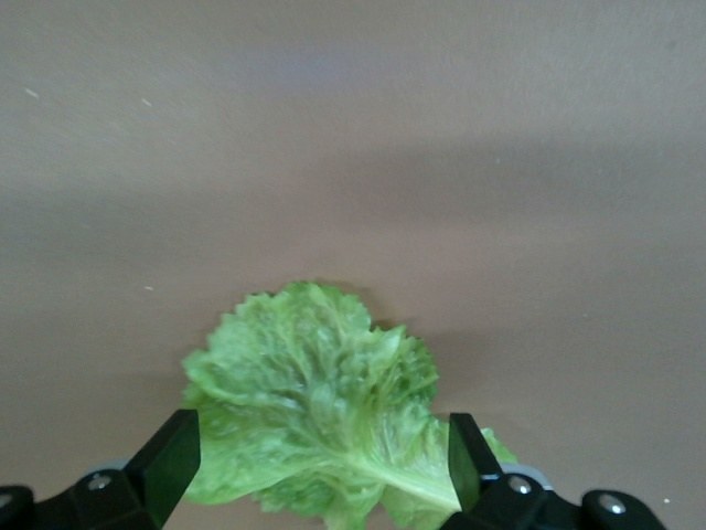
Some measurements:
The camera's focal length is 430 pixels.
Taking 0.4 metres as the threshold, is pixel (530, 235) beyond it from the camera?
no

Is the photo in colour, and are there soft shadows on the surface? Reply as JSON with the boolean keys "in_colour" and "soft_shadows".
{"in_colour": true, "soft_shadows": true}

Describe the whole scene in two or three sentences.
A leafy piece of green lettuce with ruffled edges lies on a plain, greyish-brown surface. The two black fingers of a gripper reach in from the bottom corners, on either side of the leaf. The rest of the surface is mostly bare, with a few tiny pale specks.

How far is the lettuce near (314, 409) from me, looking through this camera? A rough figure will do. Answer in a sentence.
That's 0.18 metres.

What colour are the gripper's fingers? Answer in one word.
Black

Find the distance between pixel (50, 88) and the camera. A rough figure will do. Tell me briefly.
Roughly 0.15 metres from the viewpoint.

